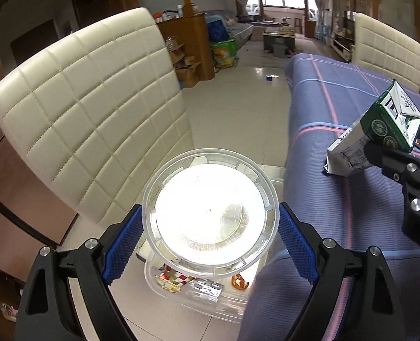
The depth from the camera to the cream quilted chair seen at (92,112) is 25.8 cm.
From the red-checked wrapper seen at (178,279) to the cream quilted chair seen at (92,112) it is 33.5 cm.
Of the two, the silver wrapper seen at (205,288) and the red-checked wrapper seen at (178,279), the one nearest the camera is the red-checked wrapper.
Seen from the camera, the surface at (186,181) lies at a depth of 12.5 cm.
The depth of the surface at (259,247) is 10.2 cm.
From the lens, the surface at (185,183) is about 12.5 cm away.
